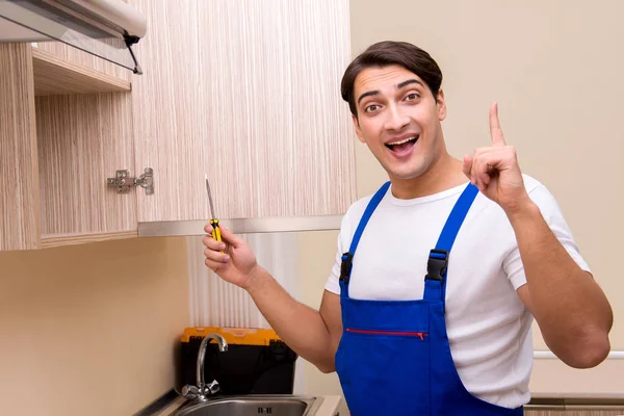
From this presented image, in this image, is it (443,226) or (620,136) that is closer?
(443,226)

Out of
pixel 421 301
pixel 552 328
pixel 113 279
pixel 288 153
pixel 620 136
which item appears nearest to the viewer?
pixel 552 328

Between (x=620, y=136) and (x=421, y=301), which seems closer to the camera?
(x=421, y=301)

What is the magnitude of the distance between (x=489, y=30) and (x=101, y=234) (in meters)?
1.74

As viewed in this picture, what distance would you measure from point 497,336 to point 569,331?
0.77ft

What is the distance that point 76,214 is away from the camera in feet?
5.92

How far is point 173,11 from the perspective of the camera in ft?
5.88

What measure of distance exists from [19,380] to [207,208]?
622 mm

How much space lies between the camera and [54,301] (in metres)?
1.85

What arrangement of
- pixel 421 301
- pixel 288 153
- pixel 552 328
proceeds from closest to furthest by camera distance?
pixel 552 328, pixel 421 301, pixel 288 153

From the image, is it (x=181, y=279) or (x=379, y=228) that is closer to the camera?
(x=379, y=228)

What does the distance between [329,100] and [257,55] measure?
22 cm

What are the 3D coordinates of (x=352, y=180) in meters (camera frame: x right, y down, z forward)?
(0.10, -0.07, 1.74)

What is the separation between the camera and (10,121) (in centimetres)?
131

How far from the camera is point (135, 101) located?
5.91 feet

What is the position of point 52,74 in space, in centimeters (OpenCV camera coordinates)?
(-57, -29, 152)

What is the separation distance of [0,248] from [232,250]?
51 centimetres

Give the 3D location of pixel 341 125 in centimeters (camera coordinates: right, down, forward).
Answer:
(7, -21, 173)

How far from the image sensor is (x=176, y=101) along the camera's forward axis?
5.86 feet

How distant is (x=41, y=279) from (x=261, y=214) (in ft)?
1.98

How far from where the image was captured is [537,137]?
2.61 metres

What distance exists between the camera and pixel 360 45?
273cm

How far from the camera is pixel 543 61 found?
2613mm
